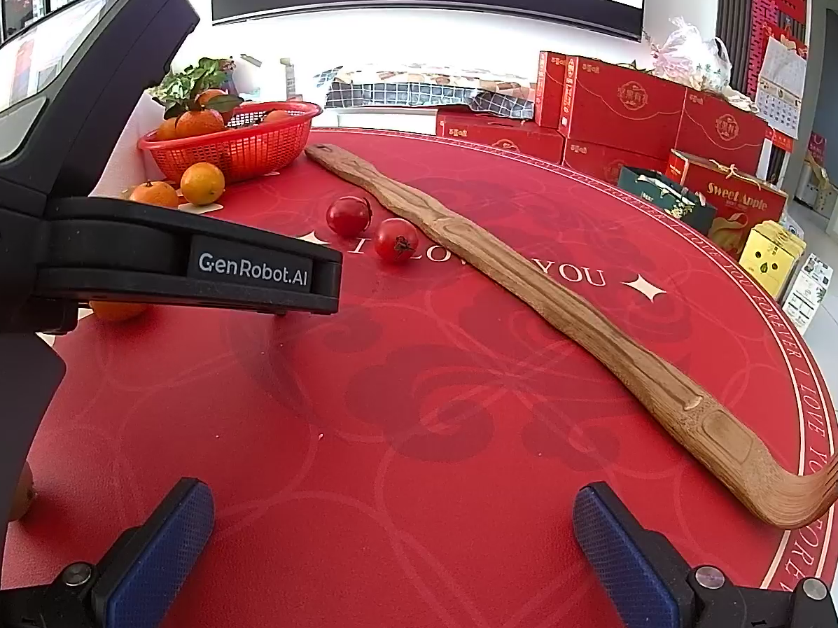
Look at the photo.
range the red cherry tomato at (x=396, y=239) to the long wooden stick at (x=703, y=438) (millimeters):
160
the red cherry tomato at (x=396, y=239) width, estimated (millimeters):
22
the red cherry tomato at (x=396, y=239) depth (millimeters):
205
